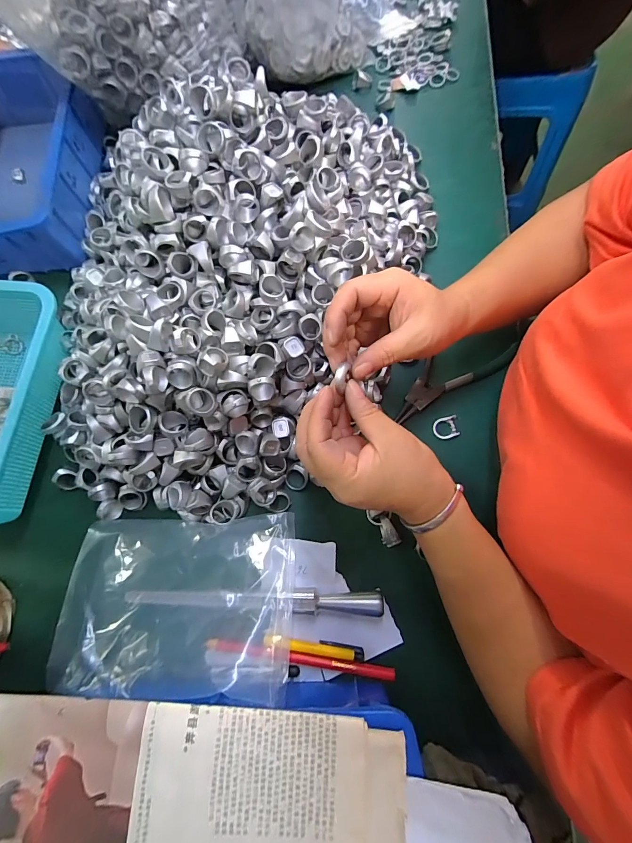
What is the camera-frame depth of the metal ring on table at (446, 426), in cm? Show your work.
Opposite edges: (432, 431), (456, 426)
Real span across the line of sight ≈ 2.6 cm
Span in pixels = √((456 - 432)² + (431 - 426)²) = 25 px
Focal length ≈ 350 px
Depth = focal length · real span / span in pixels = 350 · 2.6 / 25 = 36.4 cm
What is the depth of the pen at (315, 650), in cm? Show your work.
Opposite edges: (265, 639), (364, 655)
Real span across the line of sight ≈ 8.9 cm
Span in pixels = √((364 - 265)² + (655 - 639)²) = 100 px
Depth = focal length · real span / span in pixels = 350 · 8.9 / 100 = 31.1 cm
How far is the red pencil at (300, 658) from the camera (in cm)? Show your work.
Opposite edges: (210, 639), (396, 675)
Real span across the line of sight ≈ 16.5 cm
Span in pixels = √((396 - 210)² + (675 - 639)²) = 189 px
Depth = focal length · real span / span in pixels = 350 · 16.5 / 189 = 30.6 cm
